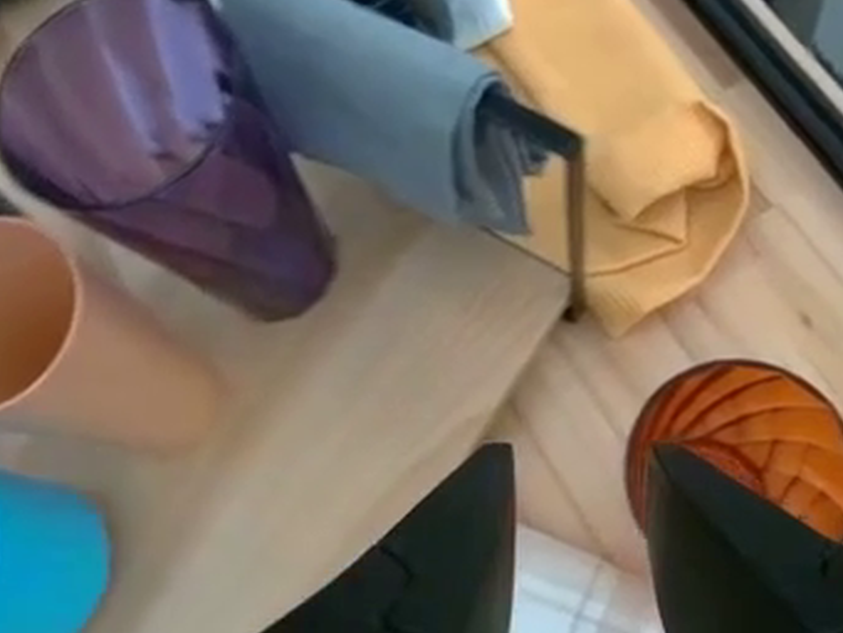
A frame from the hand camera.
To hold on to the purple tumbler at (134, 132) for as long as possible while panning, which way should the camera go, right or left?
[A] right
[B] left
[B] left
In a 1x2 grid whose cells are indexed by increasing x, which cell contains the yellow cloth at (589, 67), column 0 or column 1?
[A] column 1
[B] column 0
[A] column 1
